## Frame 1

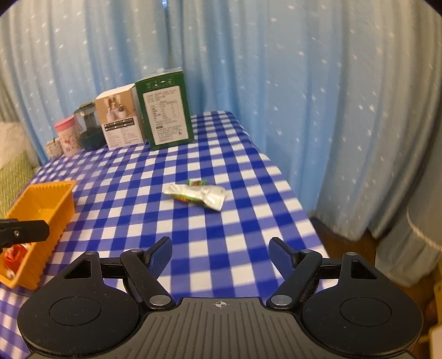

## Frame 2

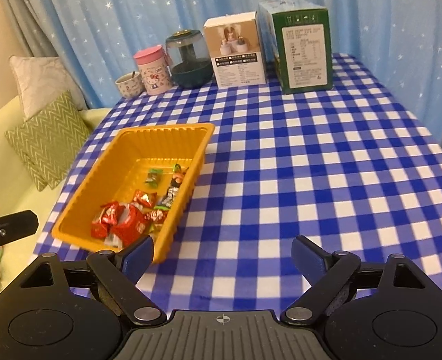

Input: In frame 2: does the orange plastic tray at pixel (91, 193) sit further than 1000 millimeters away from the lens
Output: No
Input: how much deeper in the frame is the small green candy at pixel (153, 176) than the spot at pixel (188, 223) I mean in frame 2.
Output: Something like 73 millimeters.
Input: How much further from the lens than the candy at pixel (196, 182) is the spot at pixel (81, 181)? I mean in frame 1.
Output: Depth difference is 71 millimeters.
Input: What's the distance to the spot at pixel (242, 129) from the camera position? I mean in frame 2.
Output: Looks like 530 millimeters.
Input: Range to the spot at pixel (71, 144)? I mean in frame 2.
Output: Close to 1195 millimeters.
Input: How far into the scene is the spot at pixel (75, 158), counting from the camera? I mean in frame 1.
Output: The camera is 622 millimeters from the spot at pixel (75, 158).
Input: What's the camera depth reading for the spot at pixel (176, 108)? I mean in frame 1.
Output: 505 millimeters or so.
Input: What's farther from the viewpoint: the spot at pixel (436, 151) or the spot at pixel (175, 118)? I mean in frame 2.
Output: That would be the spot at pixel (175, 118).
